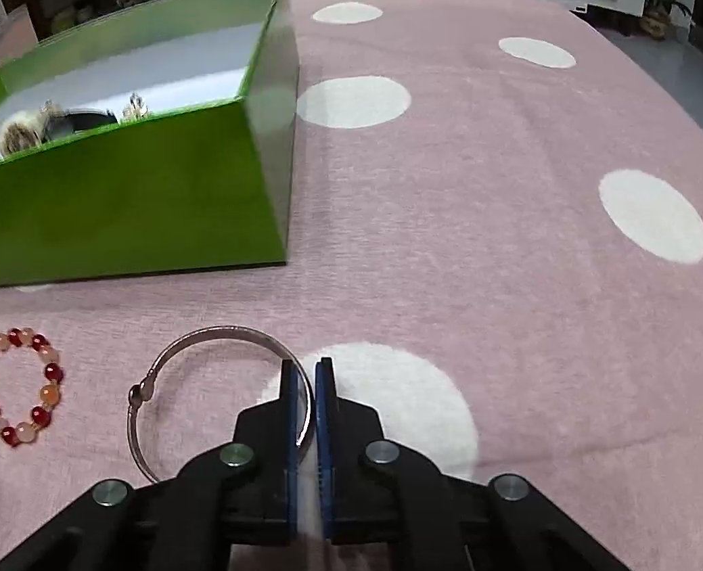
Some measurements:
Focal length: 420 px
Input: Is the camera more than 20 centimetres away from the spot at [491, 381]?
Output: No
